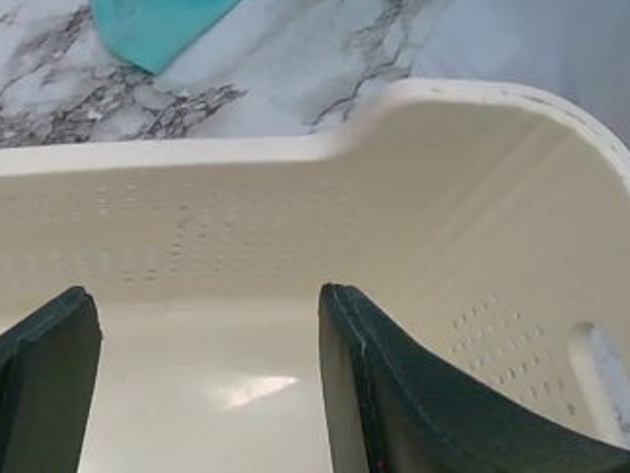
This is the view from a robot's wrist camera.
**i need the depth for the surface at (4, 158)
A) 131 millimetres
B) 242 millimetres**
B) 242 millimetres

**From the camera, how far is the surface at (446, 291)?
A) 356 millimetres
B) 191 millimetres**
A) 356 millimetres

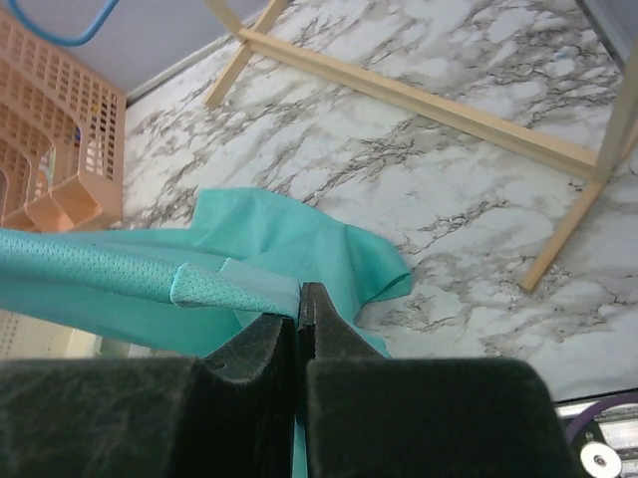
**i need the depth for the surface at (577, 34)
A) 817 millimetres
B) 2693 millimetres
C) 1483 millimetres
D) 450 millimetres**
D) 450 millimetres

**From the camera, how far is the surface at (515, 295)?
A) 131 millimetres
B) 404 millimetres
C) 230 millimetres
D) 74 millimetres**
B) 404 millimetres

